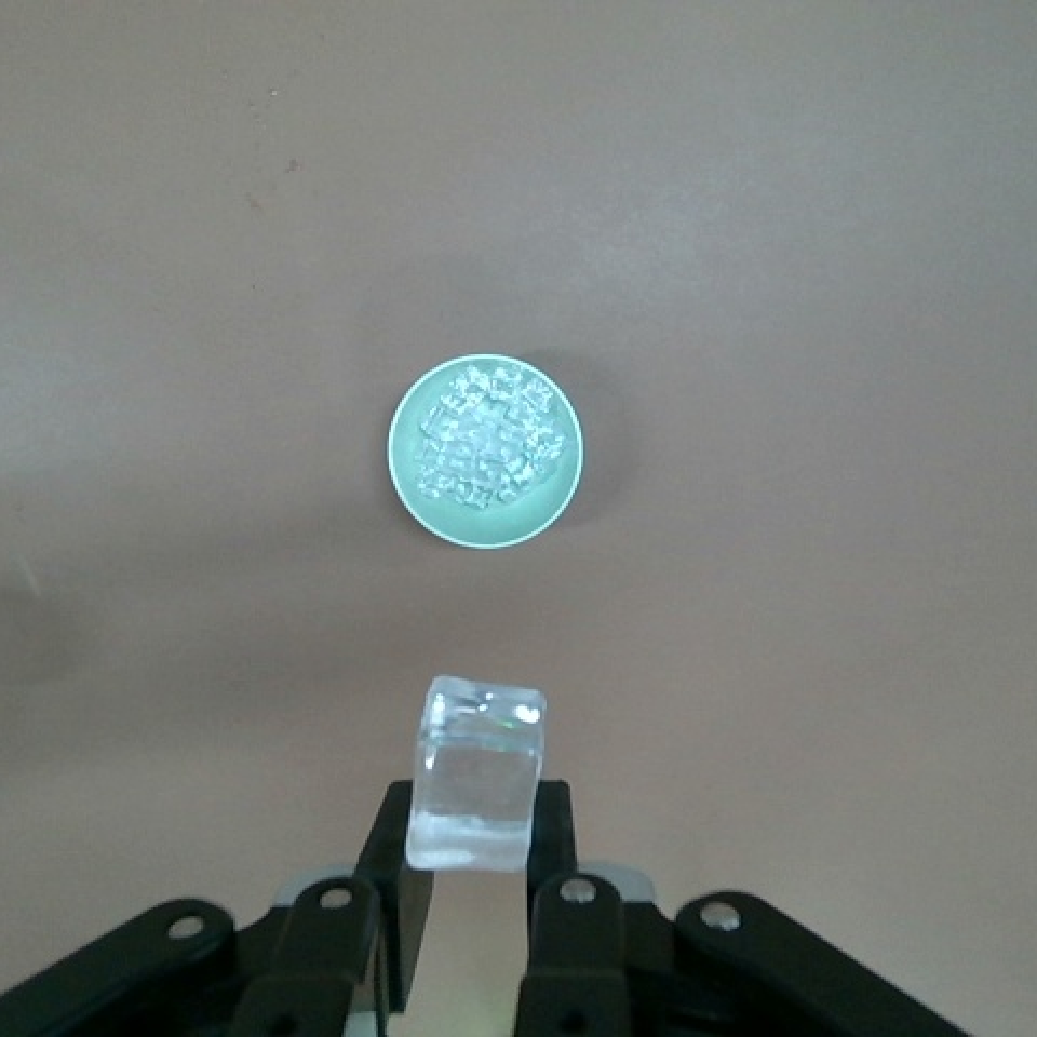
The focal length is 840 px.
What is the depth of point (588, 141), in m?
0.58
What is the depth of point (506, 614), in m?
0.65
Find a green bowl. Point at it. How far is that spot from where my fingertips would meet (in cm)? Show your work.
Where the fingertips would meet: at (477, 826), depth ≈ 16.4 cm
Green bowl: at (500, 523), depth ≈ 60.1 cm
Forward = object depth - fingertip depth = 60.1 - 16.4 = 43.7 cm
Right of the fingertips ≈ -1.2 cm
Down from the fingertips ≈ -5.8 cm
Total distance = sqrt(forward^2 + right^2 + down^2) = sqrt(43.7^2 + (-1.2)^2 + (-5.8)^2) = 44.1 cm
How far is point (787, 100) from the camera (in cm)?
57.4
